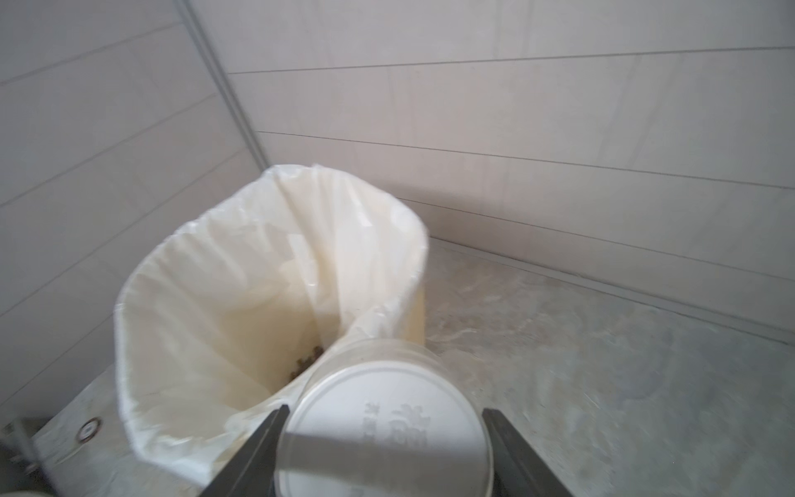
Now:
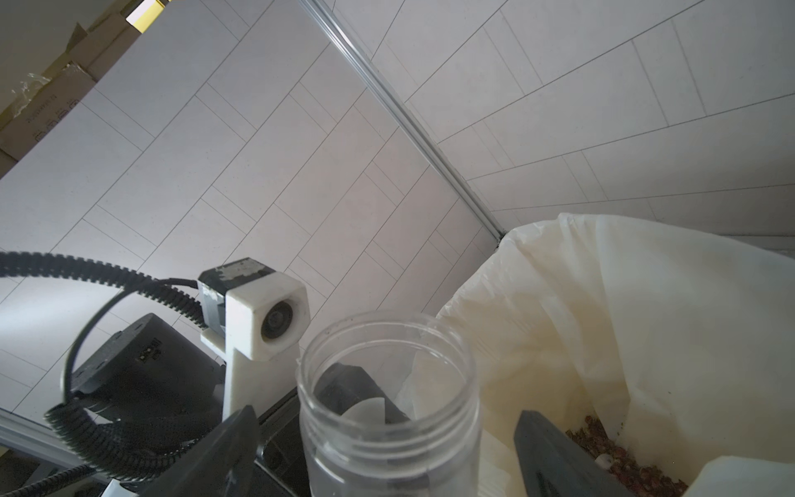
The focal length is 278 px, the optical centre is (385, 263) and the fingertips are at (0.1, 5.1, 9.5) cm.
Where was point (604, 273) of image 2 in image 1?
[336, 225]
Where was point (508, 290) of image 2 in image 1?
[261, 219]
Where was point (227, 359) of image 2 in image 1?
out of view
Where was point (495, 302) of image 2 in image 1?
[247, 229]
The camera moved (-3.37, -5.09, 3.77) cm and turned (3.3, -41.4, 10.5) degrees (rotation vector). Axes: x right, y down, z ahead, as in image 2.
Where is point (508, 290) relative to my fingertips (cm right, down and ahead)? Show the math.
Match in image 1: (261, 219)
Lens distortion: small, but non-square pixels can throw off triangulation
Estimated depth: about 31.4 cm
Right of the camera: about 13.9 cm
Down from the camera: about 2.8 cm
Offset = (right, down, depth) - fingertips = (13.9, 2.8, 31.4) - (0.1, 5.1, 9.5) = (13.8, -2.3, 21.9) cm
If I closed now, would that point be between the fingertips? no
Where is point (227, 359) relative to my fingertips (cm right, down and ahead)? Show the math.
Match in image 1: out of view, so can't triangulate
Estimated depth: about 14.3 cm
Right of the camera: about -8.1 cm
Down from the camera: about 4.6 cm
Offset = (right, down, depth) - fingertips = (-8.1, 4.6, 14.3) - (0.1, 5.1, 9.5) = (-8.2, -0.5, 4.8) cm
If I closed now, would that point be between the fingertips? no
